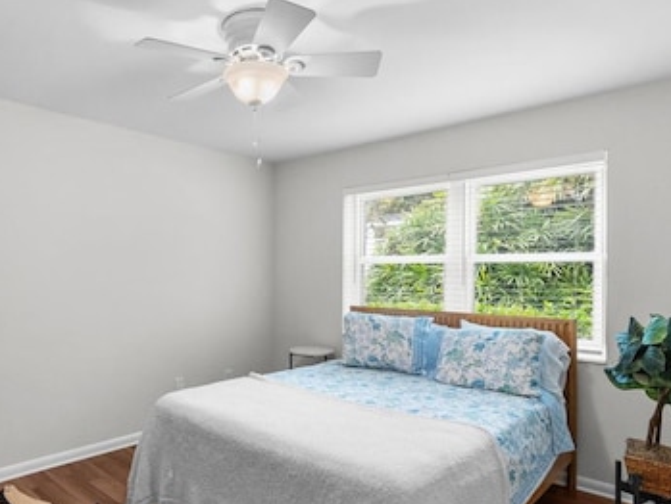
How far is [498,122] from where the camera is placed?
3.93 meters

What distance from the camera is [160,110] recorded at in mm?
3411

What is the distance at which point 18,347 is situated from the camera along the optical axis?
10.0ft

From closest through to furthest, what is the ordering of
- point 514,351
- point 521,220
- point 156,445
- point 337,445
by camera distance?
point 337,445 → point 156,445 → point 514,351 → point 521,220

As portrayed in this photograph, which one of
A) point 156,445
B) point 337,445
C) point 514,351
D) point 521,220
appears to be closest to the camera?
point 337,445

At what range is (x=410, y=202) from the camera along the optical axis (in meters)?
4.47

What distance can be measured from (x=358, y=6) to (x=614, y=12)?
109 centimetres

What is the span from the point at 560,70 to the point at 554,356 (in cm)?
161

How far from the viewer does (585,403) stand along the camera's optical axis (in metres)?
3.53

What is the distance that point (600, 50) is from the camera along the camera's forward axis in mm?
2915

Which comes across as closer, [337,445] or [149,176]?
[337,445]

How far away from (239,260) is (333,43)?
2.63 m

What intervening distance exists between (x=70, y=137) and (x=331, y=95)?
1.82m

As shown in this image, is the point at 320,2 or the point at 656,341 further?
the point at 656,341

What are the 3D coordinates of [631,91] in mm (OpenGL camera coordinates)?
(1663, 924, -3493)

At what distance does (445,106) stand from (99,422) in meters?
3.26

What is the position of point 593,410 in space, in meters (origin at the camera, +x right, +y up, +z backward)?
(1.51, -0.98, -3.51)

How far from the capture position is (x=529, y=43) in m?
2.76

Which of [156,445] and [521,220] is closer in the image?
[156,445]

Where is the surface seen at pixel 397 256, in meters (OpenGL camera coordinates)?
(0.46, -0.05, -4.47)

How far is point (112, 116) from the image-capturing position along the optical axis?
11.4 ft

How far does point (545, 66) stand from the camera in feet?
10.0

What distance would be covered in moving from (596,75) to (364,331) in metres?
2.08
